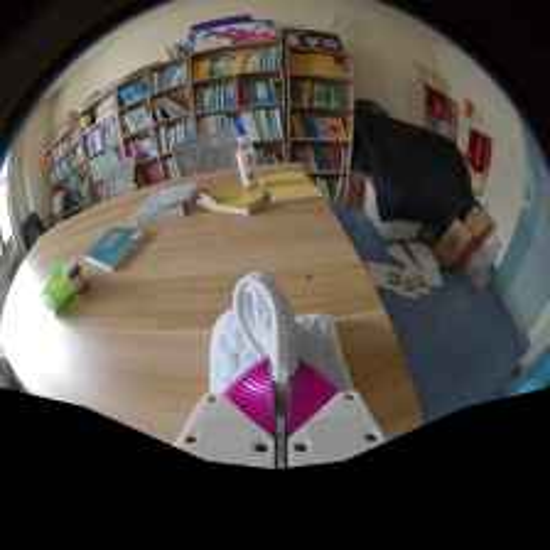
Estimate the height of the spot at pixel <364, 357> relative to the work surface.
approx. 0.0 cm
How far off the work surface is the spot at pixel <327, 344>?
approx. 4.1 cm
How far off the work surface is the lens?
approx. 31.4 cm
